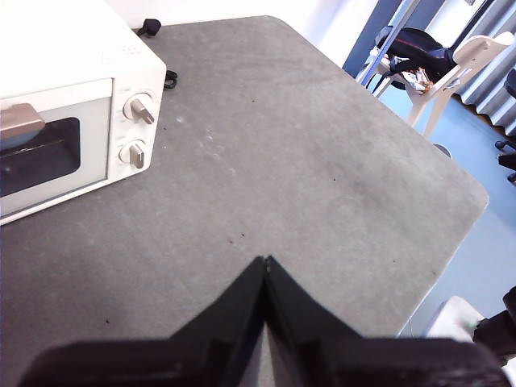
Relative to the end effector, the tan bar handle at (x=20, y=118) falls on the left.
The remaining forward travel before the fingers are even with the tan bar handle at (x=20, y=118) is 8 inches.
